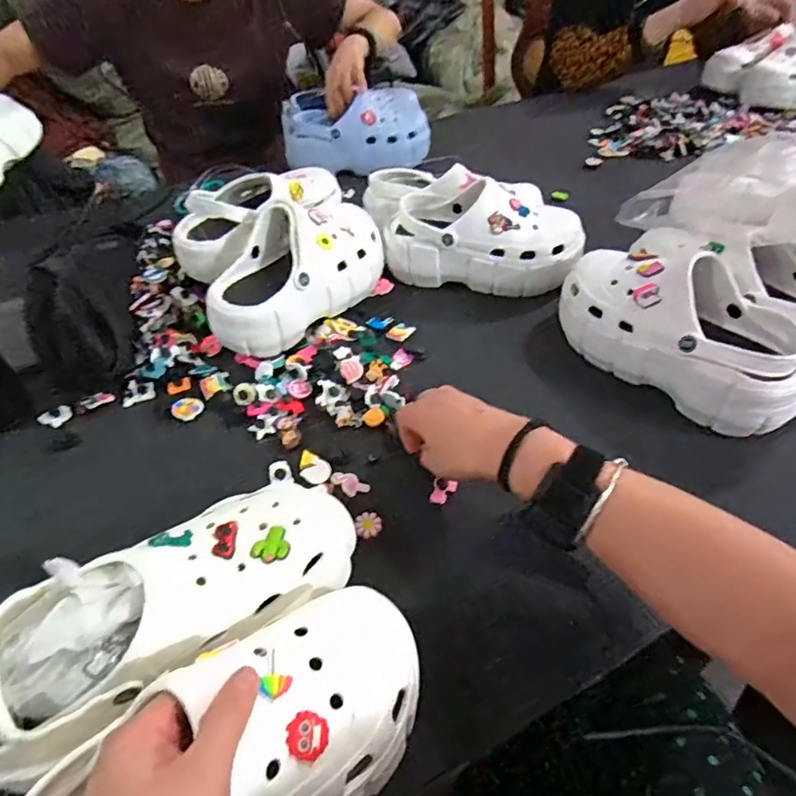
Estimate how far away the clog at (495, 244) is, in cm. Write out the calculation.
Edges: (383, 227), (584, 250)
Real span ≈ 26.1 cm
Apparent span = √((584 - 383)² + (250 - 227)²) = 202 px
Focal length ≈ 550 px
Depth = focal length × real span / apparent span = 550 × 26.1 / 202 = 71.1 cm
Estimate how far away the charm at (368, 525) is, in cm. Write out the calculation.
Edges: (354, 525), (382, 525)
Real span ≈ 2.5 cm
Apparent span = 382 - 354 = 28 px
Depth = focal length × real span / apparent span = 550 × 2.5 / 28 = 49.1 cm
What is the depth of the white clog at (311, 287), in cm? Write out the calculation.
Edges: (210, 285), (376, 285)
Real span ≈ 20.0 cm
Apparent span = 376 - 210 = 166 px
Depth = focal length × real span / apparent span = 550 × 20.0 / 166 = 66.3 cm
